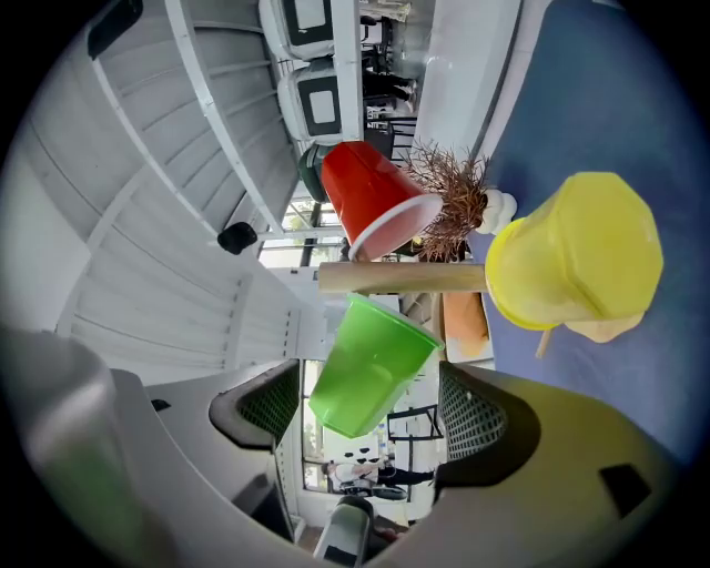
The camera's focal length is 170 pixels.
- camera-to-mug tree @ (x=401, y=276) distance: 0.3 ft
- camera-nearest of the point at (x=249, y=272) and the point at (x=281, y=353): the point at (x=249, y=272)
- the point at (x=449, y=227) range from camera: 0.9 ft
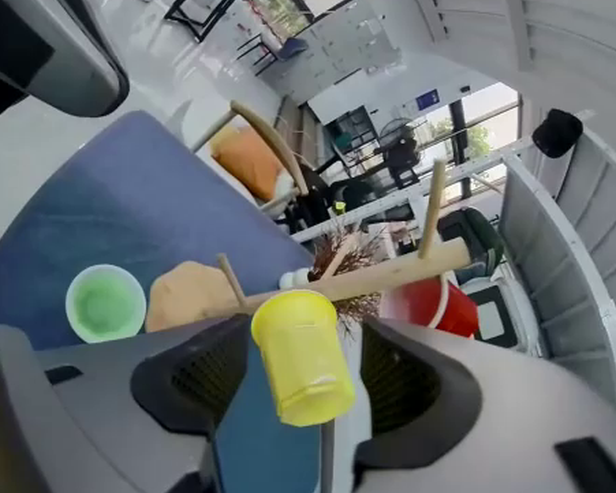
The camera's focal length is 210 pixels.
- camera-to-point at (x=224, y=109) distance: 3.7 ft
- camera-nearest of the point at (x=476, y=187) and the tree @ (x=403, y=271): the tree @ (x=403, y=271)
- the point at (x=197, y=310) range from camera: 0.9 ft
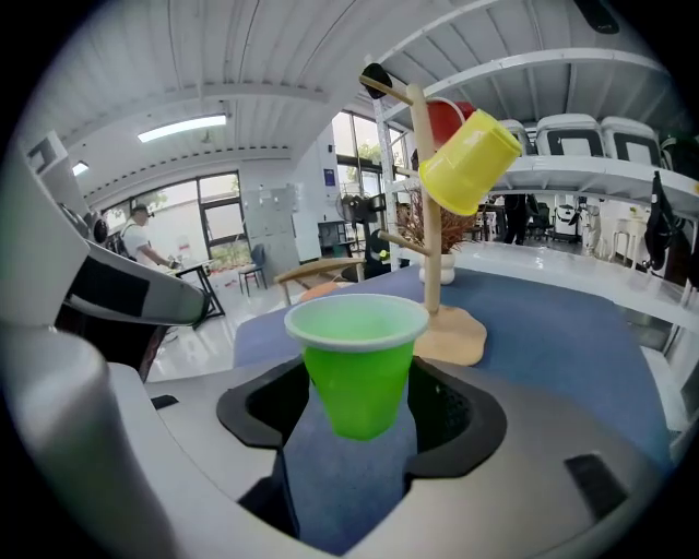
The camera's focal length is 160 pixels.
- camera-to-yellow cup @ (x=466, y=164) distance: 0.3 ft
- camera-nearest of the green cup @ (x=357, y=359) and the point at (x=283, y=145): the green cup @ (x=357, y=359)
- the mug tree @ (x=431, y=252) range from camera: 0.6 ft
